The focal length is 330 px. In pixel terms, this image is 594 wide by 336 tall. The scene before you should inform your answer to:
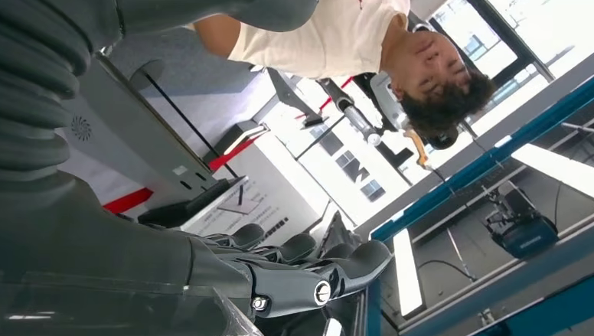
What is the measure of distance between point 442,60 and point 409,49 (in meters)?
0.085

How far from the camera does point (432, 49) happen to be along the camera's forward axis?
0.820 meters

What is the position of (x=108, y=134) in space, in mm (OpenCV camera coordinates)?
(-672, -120, 1152)

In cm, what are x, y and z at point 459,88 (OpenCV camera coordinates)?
(39.8, -19.5, 81.8)

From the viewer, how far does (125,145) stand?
45.20 inches

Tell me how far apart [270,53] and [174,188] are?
0.629 m

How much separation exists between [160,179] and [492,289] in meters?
2.132

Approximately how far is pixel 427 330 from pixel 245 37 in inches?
94.45

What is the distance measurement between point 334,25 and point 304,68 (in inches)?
4.98

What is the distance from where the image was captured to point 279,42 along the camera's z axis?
2.554 ft

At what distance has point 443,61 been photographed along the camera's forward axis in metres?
0.818

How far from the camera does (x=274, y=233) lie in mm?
5663

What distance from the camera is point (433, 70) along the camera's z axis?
32.56 inches

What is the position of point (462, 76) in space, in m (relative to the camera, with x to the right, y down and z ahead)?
(0.404, -0.224, 0.816)

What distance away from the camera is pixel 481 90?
81.1 centimetres

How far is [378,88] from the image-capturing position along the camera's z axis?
2034 mm

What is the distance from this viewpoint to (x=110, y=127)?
1146mm
